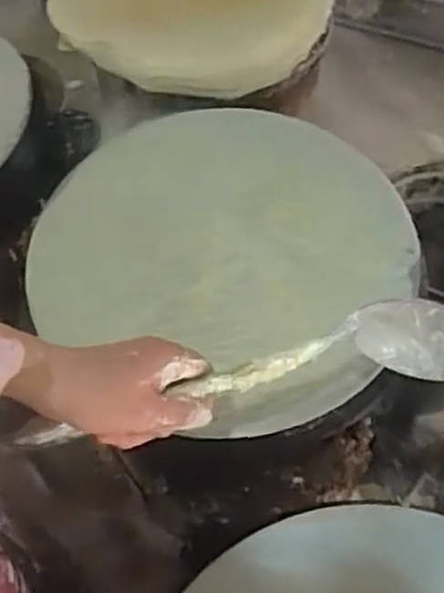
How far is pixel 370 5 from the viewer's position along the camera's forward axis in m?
2.084

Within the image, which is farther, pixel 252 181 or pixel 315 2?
pixel 315 2

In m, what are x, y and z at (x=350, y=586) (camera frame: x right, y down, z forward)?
(0.098, 0.219, 0.594)

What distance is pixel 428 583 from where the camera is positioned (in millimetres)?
590

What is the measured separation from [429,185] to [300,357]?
0.899m

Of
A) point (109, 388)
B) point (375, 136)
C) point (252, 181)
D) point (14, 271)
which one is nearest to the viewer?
point (109, 388)

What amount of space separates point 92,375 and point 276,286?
0.286m

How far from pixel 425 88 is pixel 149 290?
159.2cm

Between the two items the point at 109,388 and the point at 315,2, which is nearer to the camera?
the point at 109,388

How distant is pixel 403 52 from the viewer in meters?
2.124

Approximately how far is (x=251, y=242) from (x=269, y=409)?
0.174 metres

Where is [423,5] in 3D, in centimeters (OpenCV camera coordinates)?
(60.8, -87.7, 210.4)

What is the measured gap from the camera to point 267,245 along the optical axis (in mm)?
734

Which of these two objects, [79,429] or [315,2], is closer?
[79,429]

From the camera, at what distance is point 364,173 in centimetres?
78.6

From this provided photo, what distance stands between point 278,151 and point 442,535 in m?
0.419

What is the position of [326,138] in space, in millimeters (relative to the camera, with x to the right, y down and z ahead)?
(121, -185, 823)

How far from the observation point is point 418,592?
23.10 inches

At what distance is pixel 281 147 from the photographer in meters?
0.812

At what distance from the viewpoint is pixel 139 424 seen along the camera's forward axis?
0.471 m

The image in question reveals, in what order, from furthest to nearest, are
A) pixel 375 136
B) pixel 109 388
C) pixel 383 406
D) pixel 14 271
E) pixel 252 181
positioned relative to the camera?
pixel 375 136 → pixel 14 271 → pixel 252 181 → pixel 383 406 → pixel 109 388

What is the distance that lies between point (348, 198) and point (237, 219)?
122 millimetres

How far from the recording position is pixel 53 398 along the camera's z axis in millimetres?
460
